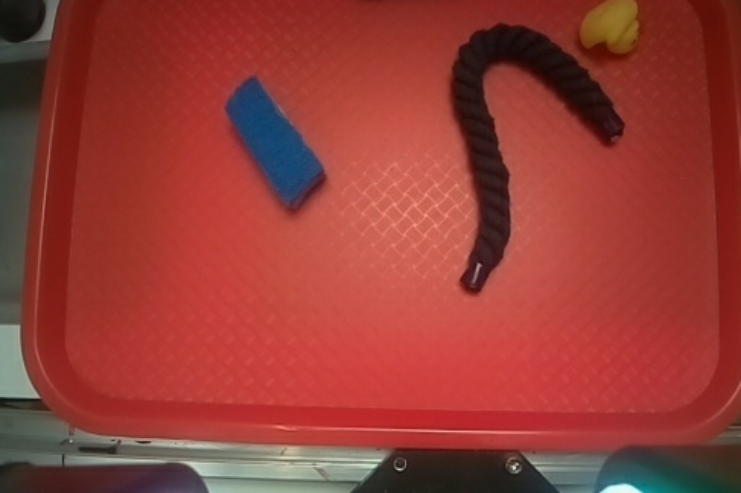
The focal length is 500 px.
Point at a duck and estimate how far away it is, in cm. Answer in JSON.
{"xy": [610, 25], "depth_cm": 27.9}
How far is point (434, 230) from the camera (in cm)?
28.6
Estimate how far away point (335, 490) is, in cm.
28.3
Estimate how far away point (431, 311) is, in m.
0.283
